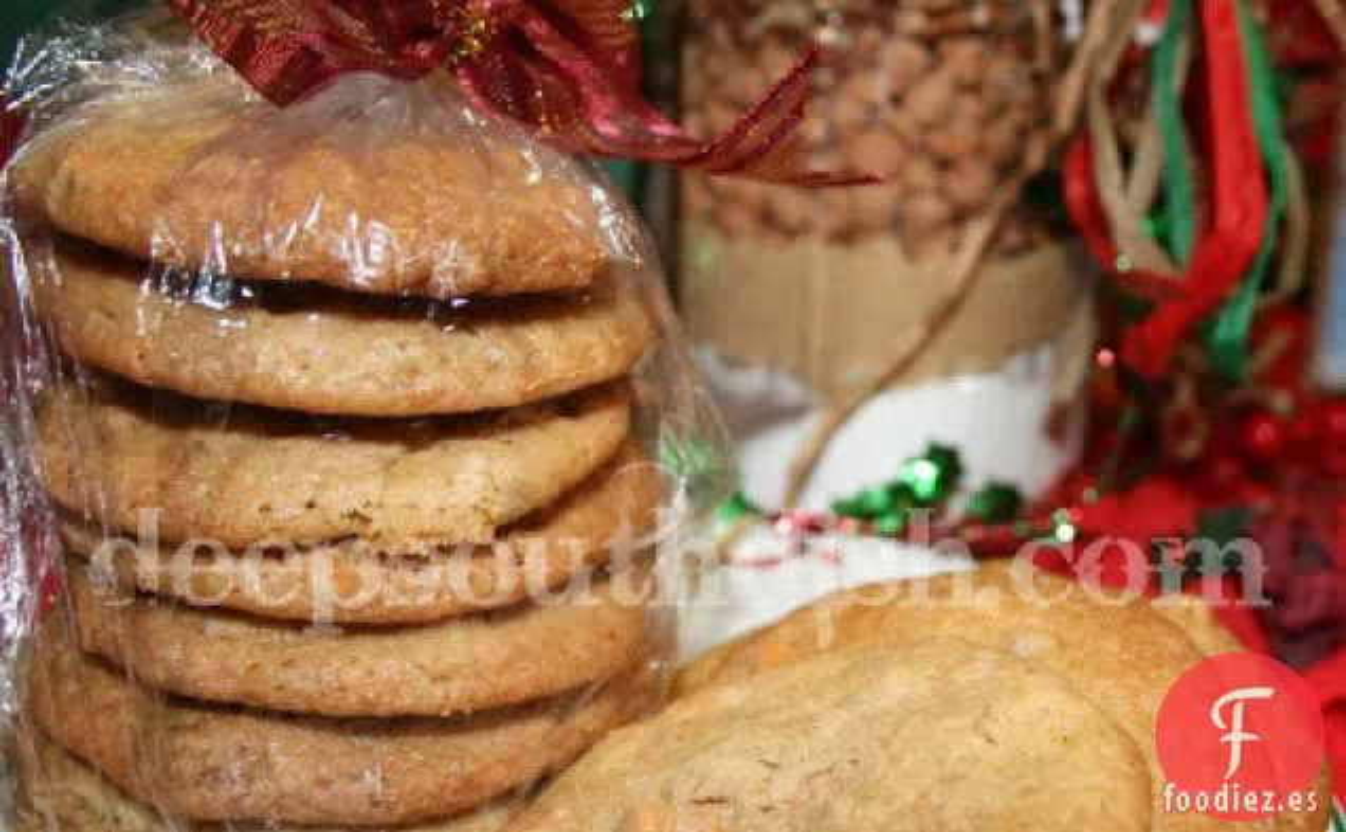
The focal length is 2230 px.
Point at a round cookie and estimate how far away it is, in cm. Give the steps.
Position in the image: (337, 339)
Edge pixels: (41, 305), (638, 356)
Span in the image = √((638 − 41)² + (356 − 305)²) = 599 px
Physical span ≈ 8.2 cm
Depth = focal length × physical span / span in the image = 2230 × 8.2 / 599 = 30.5 cm
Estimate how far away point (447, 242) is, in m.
0.303
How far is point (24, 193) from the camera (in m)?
0.320
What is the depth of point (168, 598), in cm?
31.3
